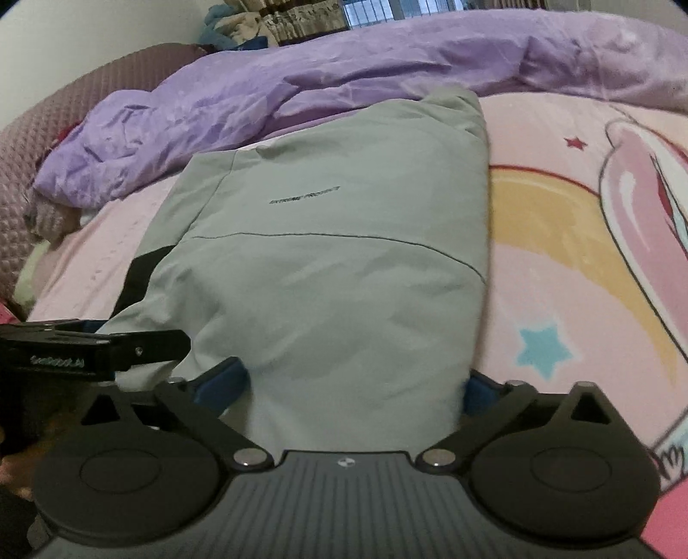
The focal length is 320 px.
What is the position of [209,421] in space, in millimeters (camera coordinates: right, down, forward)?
(-32, 32, 68)

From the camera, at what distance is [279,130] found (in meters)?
0.450

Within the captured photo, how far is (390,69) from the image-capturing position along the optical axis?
39.3cm

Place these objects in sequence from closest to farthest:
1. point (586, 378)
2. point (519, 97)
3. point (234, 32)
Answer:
1. point (586, 378)
2. point (519, 97)
3. point (234, 32)

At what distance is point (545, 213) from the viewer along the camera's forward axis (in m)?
0.193

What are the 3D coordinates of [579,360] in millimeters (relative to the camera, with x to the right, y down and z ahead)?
(119, 36, 127)

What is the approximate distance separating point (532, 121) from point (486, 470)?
14.21 inches

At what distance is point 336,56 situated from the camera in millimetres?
518

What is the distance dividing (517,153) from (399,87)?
0.763ft

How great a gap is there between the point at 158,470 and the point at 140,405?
31mm

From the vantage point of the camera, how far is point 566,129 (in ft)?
0.819

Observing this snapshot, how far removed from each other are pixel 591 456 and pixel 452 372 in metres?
0.072

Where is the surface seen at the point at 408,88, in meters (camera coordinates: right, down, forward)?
(0.091, -0.284, 0.384)

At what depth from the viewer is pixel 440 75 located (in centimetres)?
37.2

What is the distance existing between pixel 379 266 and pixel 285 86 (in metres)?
0.451

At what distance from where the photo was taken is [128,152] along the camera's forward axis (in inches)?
24.45

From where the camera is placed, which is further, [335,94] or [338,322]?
[335,94]

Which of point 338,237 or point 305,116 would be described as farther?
point 305,116

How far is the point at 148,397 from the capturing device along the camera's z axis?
0.075 metres

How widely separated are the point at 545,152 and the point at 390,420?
0.900 feet

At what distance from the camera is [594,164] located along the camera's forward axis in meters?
0.206

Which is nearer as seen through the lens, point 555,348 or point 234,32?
point 555,348

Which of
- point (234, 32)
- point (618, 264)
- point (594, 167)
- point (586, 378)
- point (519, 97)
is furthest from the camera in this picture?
point (234, 32)
